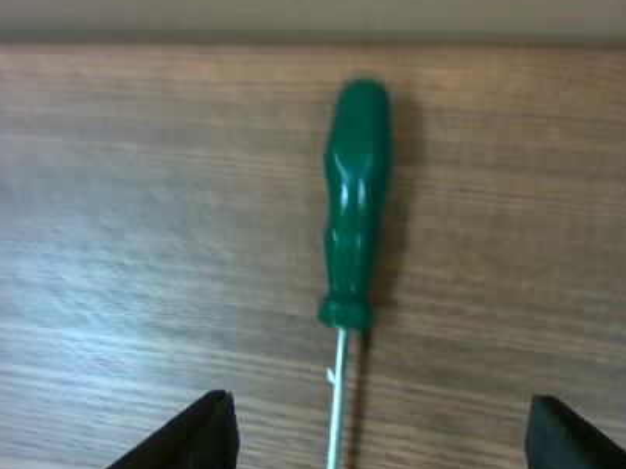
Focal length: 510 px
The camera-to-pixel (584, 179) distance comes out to 145 mm.
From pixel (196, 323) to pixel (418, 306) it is 69 mm.
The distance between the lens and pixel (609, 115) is 147 mm.
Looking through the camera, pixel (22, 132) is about 192 mm away.
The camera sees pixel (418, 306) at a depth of 149 mm.
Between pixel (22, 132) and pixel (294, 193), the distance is 102 mm.
